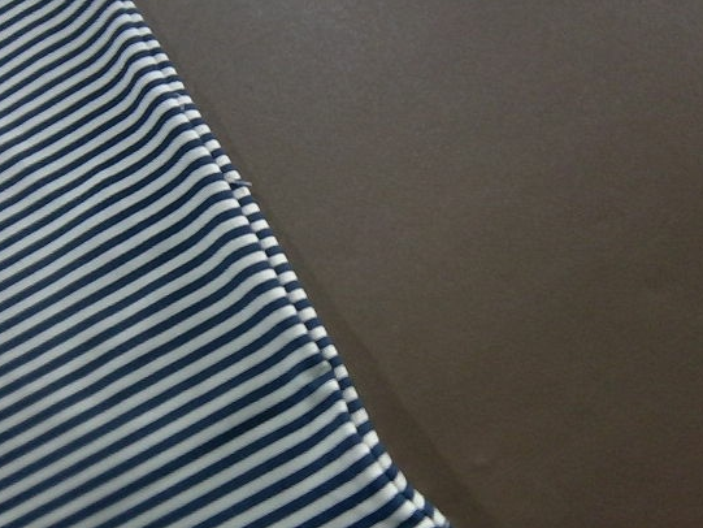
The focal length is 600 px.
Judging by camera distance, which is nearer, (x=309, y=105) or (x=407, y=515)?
(x=407, y=515)

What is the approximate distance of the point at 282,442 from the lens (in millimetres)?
165

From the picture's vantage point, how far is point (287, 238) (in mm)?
187

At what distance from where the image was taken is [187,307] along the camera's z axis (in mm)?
177

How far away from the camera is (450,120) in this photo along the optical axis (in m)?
0.185

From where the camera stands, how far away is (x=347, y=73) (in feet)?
0.633

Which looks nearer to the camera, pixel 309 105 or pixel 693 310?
pixel 693 310

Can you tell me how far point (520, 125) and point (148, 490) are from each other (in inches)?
5.91

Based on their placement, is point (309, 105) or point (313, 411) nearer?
point (313, 411)

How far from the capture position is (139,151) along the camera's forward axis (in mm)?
190

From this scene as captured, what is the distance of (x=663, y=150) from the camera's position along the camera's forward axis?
0.172 meters

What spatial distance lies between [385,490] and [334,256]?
0.067 m

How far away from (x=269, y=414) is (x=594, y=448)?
0.288ft

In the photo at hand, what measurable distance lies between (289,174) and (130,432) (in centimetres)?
8.9

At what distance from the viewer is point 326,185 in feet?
0.614

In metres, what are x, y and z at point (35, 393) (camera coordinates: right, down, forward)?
(-0.094, 0.039, 0.182)

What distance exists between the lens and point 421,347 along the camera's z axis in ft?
0.569

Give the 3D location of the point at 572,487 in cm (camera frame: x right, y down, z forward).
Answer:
(5.9, 5.9, 16.0)

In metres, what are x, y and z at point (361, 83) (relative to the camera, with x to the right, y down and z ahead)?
(0.003, -0.058, 0.191)

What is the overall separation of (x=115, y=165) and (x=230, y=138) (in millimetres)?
37

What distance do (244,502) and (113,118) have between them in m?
0.125
